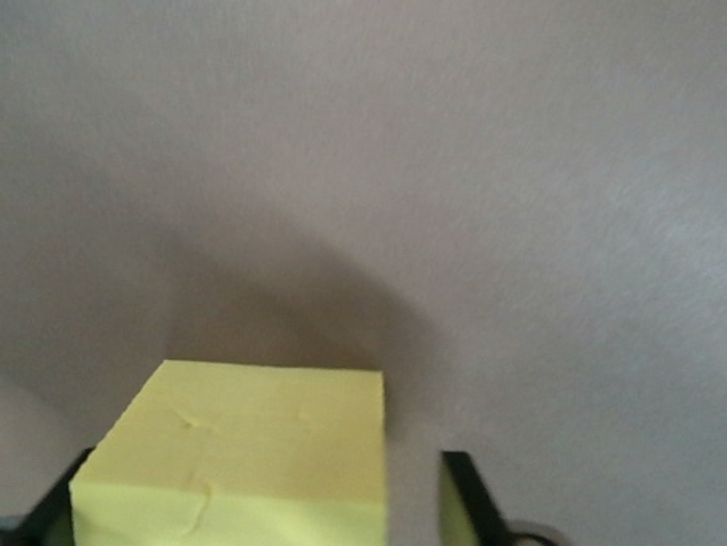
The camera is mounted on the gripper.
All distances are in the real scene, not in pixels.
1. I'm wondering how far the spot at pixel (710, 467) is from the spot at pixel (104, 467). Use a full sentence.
The segment joining the spot at pixel (104, 467) and the spot at pixel (710, 467) has a length of 6.3 in.
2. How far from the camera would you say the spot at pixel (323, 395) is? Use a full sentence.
The spot at pixel (323, 395) has a depth from the camera of 6.2 in.
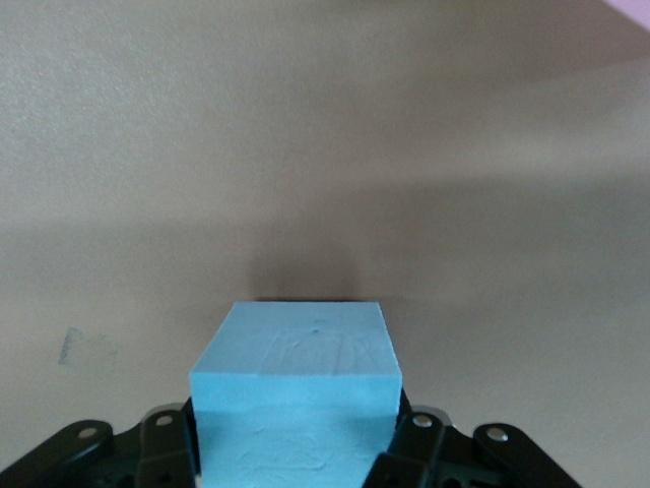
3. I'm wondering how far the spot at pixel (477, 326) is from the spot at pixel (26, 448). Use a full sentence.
The segment joining the spot at pixel (26, 448) and the spot at pixel (477, 326) has a length of 8.9 in.
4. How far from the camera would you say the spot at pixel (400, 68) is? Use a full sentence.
The spot at pixel (400, 68) has a depth from the camera of 6.0 in.
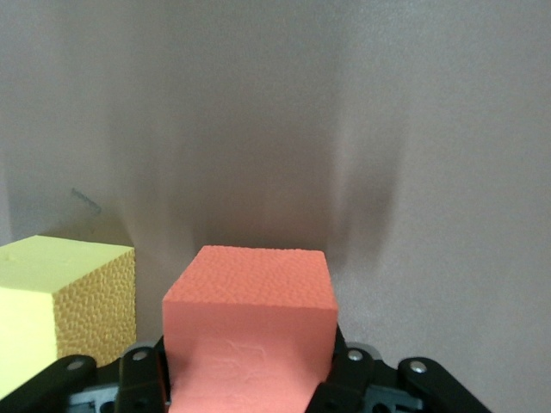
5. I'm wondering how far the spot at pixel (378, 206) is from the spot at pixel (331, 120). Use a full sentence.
The segment joining the spot at pixel (331, 120) and the spot at pixel (378, 206) has a length of 1.9 in.
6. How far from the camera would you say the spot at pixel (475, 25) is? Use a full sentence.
The spot at pixel (475, 25) has a depth from the camera of 5.6 in.
